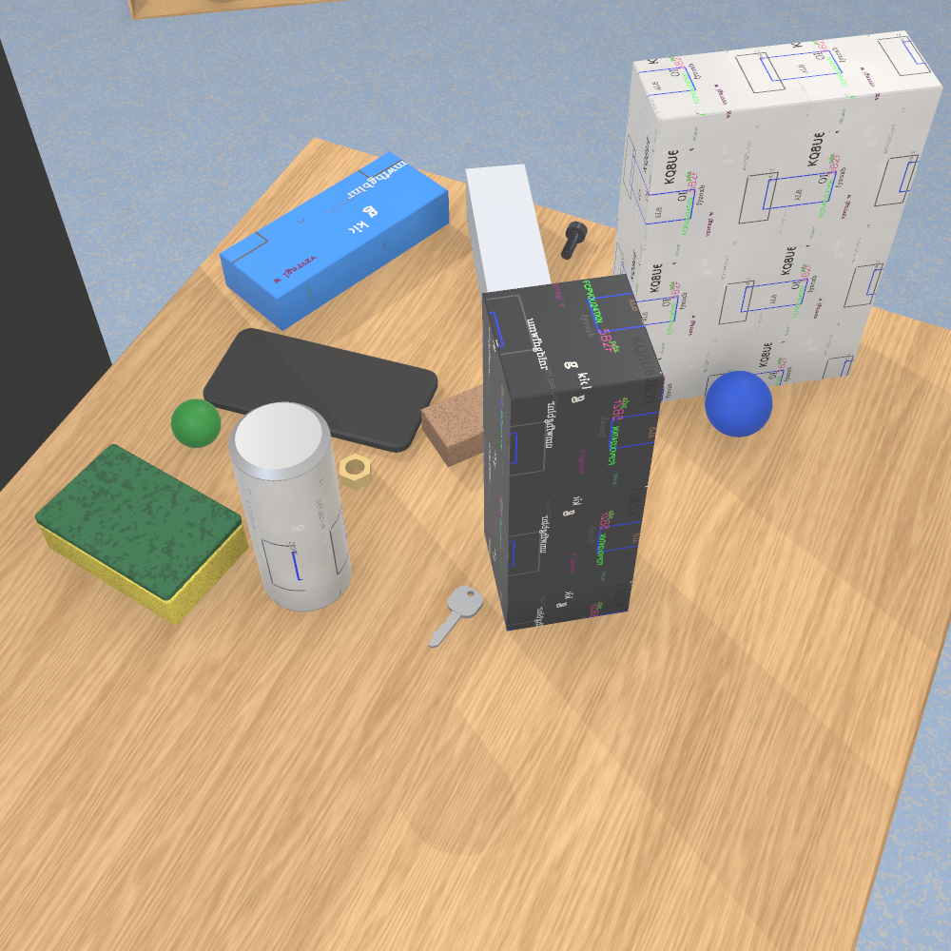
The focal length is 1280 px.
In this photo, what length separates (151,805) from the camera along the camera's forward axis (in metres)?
0.680

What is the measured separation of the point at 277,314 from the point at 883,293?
1611 millimetres

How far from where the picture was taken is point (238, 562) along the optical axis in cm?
77.6

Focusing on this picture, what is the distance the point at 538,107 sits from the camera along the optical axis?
2.572 meters

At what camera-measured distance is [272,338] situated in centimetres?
88.0

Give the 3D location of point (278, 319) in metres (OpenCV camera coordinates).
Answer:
(-0.137, -0.109, 0.888)

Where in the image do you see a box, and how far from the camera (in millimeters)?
(335, 240), 905 millimeters

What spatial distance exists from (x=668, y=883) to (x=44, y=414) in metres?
0.959

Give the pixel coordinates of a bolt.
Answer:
(573, 238)

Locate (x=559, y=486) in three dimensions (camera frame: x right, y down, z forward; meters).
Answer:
(0.042, 0.005, 0.641)

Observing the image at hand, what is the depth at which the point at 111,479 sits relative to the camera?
774 millimetres

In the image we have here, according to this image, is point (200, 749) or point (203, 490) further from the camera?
point (203, 490)

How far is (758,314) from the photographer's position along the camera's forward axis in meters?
0.799

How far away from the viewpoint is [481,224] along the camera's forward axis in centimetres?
89.3

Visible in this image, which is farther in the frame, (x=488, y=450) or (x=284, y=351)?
(x=284, y=351)

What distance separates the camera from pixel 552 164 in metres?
2.461

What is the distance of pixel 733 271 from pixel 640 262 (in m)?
0.061

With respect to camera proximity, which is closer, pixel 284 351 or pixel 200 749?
pixel 200 749

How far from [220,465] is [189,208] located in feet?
5.538
